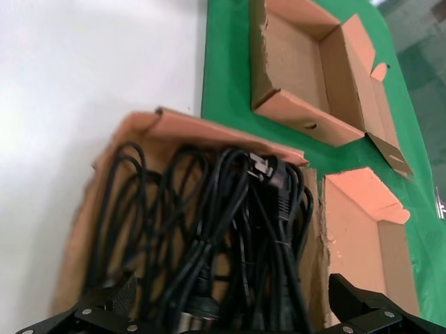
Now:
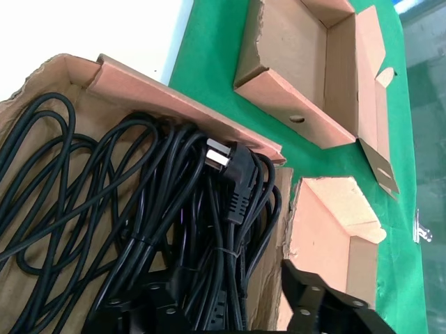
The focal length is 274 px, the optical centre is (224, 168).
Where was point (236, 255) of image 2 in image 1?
[288, 245]
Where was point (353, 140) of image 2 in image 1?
[362, 135]
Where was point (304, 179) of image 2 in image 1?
[326, 176]
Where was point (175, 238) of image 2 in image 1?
[232, 241]
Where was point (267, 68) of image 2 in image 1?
[278, 89]
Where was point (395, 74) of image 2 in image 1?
[388, 66]
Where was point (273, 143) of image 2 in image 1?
[296, 150]
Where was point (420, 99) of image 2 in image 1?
[418, 81]
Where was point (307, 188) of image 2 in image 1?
[331, 183]
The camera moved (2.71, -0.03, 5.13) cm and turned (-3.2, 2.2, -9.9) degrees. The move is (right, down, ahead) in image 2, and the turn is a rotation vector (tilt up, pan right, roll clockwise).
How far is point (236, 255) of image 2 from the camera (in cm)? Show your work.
Match in image 1: (288, 245)
Lens distortion: small
Corrected for the turn = (288, 245) rotated by (3.2, -2.2, 9.9) degrees = (264, 237)
Shift in x = 264 - 236 = 28 px
Pixels from centre = 264 - 224 = 40 px
Depth = (focal length × move right - pixels from centre × move ahead) / shift = (274 × 2.71 - 40 × 5.13) / 28 = (742.54 - 205.2) / 28 = 537.34 / 28 = 19.2 cm
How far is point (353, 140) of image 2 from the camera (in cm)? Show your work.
Match in image 1: (362, 135)
Lens distortion: small
Corrected for the turn = (362, 135) rotated by (3.2, -2.2, 9.9) degrees = (355, 143)
Shift in y = 143 - 140 = 3 px, too small to triangulate
Depth ≈ 35.5 cm
